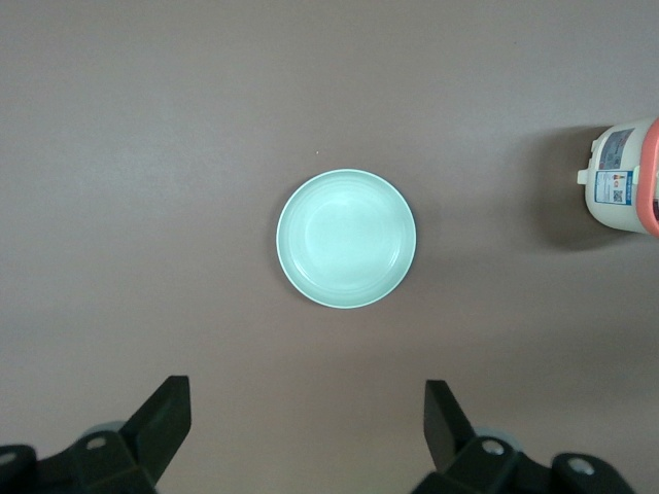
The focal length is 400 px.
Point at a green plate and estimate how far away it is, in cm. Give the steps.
Position in the image: (346, 234)
Endpoints: (346, 169), (346, 308)
Span in pixels = 308 − 169 = 139 px
True span ≈ 18.7 cm
Distance = focal length × true span / span in pixels = 400 × 18.7 / 139 = 53.8 cm
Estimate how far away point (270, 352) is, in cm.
57.5
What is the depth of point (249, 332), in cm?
57.0
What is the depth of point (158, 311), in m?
0.562
